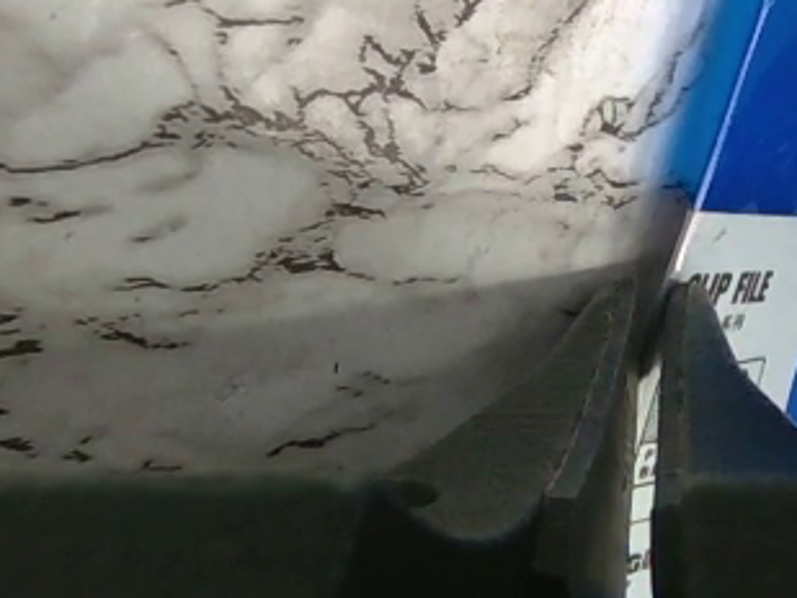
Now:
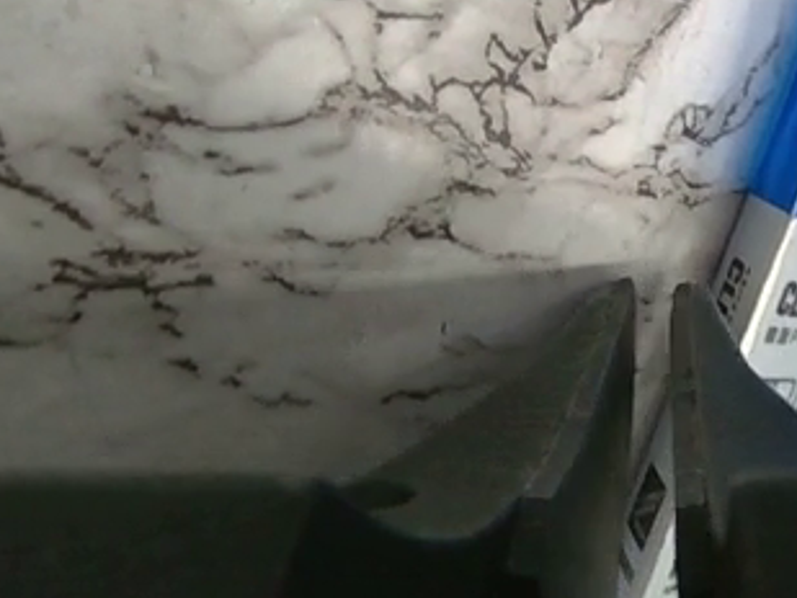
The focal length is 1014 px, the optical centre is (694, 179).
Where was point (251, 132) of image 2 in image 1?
[69, 171]
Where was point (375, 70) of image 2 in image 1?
[223, 87]
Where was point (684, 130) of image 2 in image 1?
[603, 125]
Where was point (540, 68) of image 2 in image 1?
[428, 70]
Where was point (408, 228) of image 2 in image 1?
[283, 262]
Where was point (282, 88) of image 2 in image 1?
[105, 117]
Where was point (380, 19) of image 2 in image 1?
[223, 27]
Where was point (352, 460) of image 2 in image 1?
on the gripper
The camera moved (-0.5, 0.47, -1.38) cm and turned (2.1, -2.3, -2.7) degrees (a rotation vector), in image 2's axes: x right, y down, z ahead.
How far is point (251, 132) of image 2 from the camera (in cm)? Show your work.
Same point in image 1: (69, 171)
Lens distortion: too large to triangulate
Estimated depth ≈ 10.0 cm
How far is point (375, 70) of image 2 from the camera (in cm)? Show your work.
Same point in image 1: (223, 87)
Lens distortion: small
Without the rotation = (223, 87) rotated by (-2.1, 2.3, 2.7) degrees = (277, 105)
Disparity in x = 277 - 375 = -98 px
Pixels from centre = 277 - 694 = -417 px
Depth = (focal length · move right - pixels from centre · move ahead) / disparity = (1014 · (-0.5) - (-417) · (-1.38)) / (-98) = (-507 - 575.46) / (-98) = -1082.46 / (-98) = 11.0 cm
